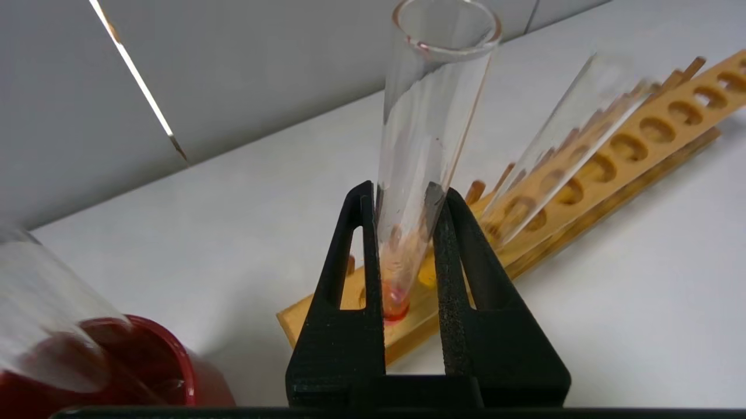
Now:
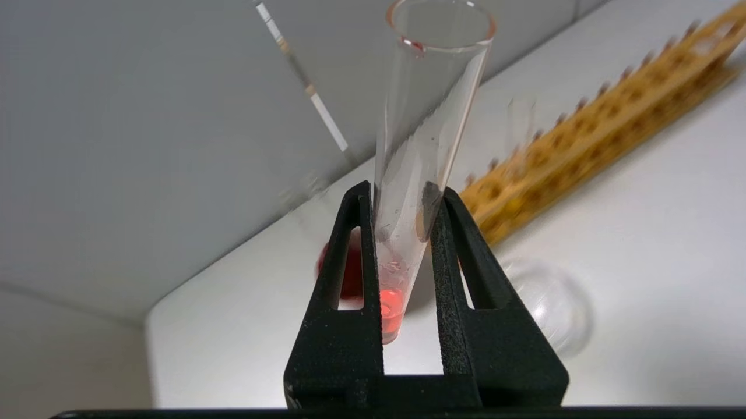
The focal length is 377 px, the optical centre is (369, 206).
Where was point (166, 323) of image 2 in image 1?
out of view
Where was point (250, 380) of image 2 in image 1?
out of view
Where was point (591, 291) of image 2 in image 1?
out of view
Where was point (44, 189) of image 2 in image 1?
out of view
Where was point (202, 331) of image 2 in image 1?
out of view
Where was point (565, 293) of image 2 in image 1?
out of view
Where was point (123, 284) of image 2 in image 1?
out of view
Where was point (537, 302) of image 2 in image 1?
out of view
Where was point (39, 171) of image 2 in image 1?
out of view
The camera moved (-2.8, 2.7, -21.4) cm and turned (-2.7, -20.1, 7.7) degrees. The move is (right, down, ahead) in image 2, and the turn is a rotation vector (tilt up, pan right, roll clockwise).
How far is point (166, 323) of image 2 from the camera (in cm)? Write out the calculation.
Same point in image 1: out of view, so can't triangulate
Depth by eye ≈ 54.5 cm
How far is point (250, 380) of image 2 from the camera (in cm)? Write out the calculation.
Same point in image 1: out of view, so can't triangulate
Depth by eye ≈ 45.3 cm
